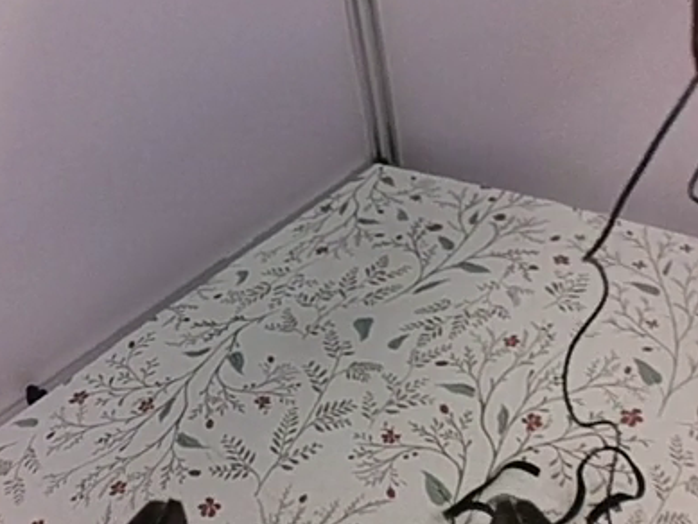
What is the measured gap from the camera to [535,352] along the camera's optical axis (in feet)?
1.60

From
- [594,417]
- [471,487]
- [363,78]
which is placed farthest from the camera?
[363,78]

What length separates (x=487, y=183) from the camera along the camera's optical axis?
31.57 inches

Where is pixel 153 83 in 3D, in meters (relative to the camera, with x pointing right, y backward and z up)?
(-0.197, -0.576, 0.178)

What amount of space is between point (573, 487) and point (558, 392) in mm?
90

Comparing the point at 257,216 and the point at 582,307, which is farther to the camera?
the point at 257,216

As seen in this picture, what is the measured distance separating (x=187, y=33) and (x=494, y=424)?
47.7 cm

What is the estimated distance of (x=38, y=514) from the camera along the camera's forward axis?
0.41m

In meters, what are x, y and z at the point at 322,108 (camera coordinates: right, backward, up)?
(-0.035, -0.774, 0.198)

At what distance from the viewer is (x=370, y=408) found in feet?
1.54

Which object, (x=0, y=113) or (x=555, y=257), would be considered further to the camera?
(x=555, y=257)

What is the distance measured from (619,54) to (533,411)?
0.40 m

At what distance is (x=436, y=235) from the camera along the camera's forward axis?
65.9 centimetres

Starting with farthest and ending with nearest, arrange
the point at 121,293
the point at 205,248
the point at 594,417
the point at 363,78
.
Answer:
the point at 363,78, the point at 205,248, the point at 121,293, the point at 594,417

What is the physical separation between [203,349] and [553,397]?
31.5cm

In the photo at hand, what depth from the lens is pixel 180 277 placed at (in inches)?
26.44

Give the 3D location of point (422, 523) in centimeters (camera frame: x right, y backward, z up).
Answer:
(4.9, -37.8, -17.2)

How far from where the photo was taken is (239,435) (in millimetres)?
466

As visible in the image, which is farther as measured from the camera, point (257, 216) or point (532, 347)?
point (257, 216)

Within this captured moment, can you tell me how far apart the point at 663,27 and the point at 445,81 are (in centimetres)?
29.5

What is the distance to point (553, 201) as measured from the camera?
0.68 metres

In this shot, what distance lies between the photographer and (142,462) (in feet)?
1.48

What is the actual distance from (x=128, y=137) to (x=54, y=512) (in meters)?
0.36
